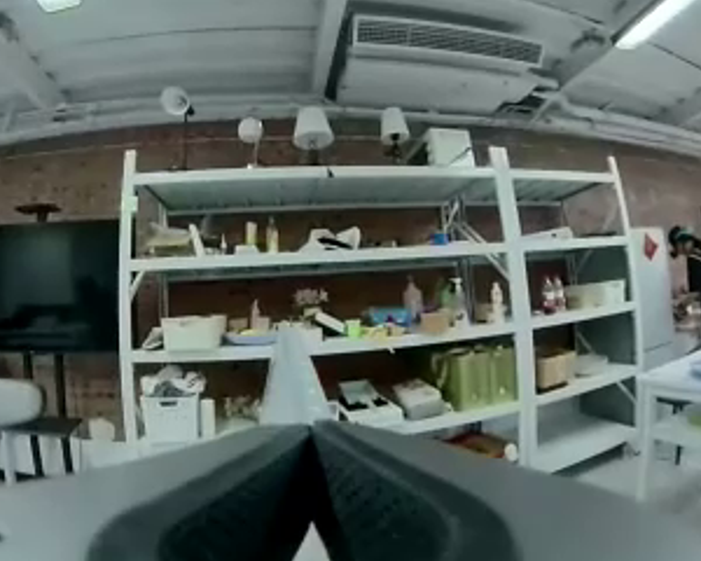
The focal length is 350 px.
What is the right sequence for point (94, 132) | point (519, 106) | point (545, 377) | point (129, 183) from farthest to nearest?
point (519, 106) → point (94, 132) → point (545, 377) → point (129, 183)

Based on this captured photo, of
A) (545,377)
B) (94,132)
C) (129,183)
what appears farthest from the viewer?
(94,132)

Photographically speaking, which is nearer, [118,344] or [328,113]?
[118,344]

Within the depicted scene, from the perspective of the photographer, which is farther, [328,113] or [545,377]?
[328,113]

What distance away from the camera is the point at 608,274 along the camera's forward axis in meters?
2.299

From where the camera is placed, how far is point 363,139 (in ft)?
8.066

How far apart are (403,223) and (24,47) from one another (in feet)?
9.335

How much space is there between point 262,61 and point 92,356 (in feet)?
7.620

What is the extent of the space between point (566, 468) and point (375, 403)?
149.8 cm

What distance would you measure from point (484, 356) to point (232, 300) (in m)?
1.476

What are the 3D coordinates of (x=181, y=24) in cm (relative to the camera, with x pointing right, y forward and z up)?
(-99.9, 168.7, 154.6)

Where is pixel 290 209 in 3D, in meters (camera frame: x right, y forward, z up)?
(-0.385, 2.253, 0.464)

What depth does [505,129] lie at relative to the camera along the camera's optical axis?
9.002ft

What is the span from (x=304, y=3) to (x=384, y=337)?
6.263 ft

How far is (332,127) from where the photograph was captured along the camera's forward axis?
2420 millimetres

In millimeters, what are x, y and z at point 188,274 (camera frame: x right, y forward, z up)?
(-999, 2049, 28)

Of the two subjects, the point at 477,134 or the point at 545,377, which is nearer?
the point at 545,377

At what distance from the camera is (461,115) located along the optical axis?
8.172 ft

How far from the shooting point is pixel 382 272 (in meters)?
2.326

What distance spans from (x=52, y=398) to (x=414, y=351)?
2413mm

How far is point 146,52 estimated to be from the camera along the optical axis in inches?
72.86

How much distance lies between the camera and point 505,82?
2.141m

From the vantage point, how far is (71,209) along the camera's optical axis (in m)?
1.989
